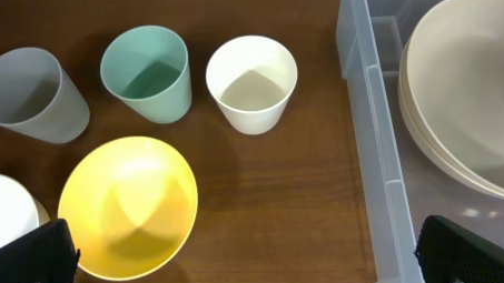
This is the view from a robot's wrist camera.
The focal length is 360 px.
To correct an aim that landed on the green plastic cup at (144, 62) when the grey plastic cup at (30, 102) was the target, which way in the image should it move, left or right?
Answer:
Left
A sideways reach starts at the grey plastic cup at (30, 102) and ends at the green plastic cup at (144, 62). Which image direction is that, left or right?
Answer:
Right
